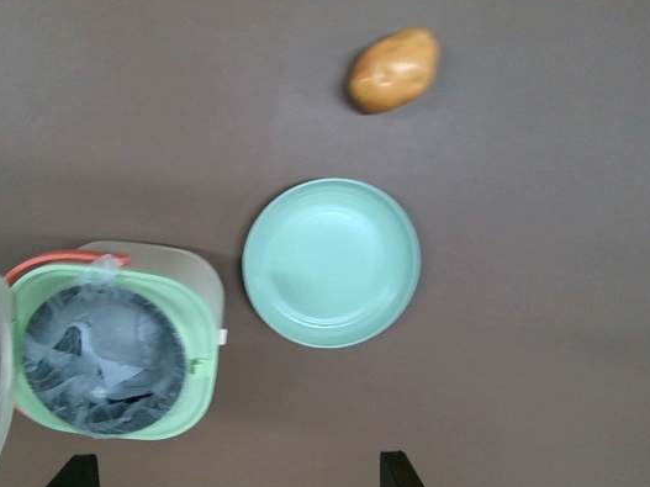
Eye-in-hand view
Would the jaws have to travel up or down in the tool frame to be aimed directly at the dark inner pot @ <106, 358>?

down

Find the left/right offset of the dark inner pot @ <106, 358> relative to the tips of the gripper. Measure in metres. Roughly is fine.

0.14 metres to the left

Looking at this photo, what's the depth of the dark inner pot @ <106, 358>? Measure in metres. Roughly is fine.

0.43 metres

